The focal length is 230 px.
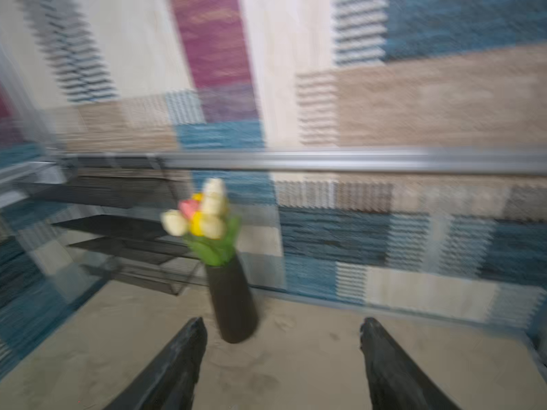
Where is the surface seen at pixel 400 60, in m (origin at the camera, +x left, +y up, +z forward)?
(-0.188, 0.200, 0.331)

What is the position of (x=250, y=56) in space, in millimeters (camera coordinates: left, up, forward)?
(39, 240, 399)

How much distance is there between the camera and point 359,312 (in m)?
0.560

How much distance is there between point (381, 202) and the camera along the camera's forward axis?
0.458 metres

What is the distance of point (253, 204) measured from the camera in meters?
0.575

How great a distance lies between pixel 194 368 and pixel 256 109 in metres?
0.423

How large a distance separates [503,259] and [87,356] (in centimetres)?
92.5

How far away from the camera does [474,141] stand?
0.349 m

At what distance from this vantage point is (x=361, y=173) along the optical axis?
44.2 centimetres

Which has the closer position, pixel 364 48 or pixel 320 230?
pixel 364 48

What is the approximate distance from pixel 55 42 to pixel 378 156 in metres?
0.715

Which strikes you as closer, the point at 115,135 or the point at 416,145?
the point at 416,145

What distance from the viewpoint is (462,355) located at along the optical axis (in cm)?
44.8

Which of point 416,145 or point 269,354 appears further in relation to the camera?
point 269,354

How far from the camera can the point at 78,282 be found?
2.492ft

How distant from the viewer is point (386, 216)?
468 millimetres

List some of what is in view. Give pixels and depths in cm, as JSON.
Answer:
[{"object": "black vase", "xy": [233, 301], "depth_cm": 49.1}]

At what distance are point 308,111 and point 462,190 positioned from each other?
0.992 feet
